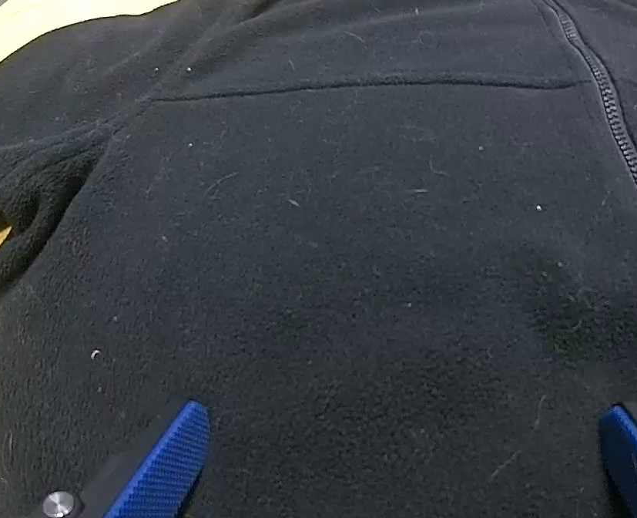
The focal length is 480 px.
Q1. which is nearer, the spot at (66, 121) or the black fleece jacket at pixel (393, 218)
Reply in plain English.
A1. In this photo, of the spot at (66, 121) and the black fleece jacket at pixel (393, 218), the one closer to the camera is the black fleece jacket at pixel (393, 218).

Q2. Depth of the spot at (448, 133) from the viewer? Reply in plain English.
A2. Measured from the camera, the spot at (448, 133) is 167 mm away.

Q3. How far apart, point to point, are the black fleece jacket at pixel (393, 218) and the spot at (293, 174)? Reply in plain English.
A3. As the crow flies, the black fleece jacket at pixel (393, 218) to the spot at (293, 174) is 41 mm.

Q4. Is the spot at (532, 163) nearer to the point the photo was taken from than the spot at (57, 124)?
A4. Yes

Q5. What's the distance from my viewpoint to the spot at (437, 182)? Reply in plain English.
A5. As far as I can tell, the spot at (437, 182) is 153 mm from the camera.

